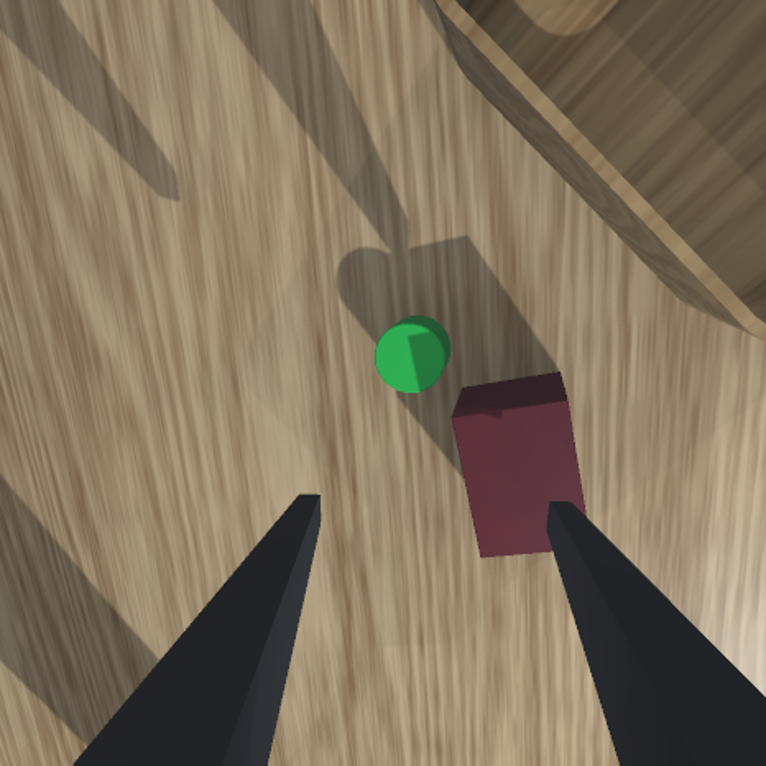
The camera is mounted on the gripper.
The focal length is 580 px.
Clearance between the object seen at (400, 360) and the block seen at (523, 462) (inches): 0.4in
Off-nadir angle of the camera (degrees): 20 degrees
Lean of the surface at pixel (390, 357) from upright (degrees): 90 degrees
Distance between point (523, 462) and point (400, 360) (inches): 2.4in
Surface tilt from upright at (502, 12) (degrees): 90 degrees
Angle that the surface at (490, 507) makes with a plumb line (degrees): 90 degrees
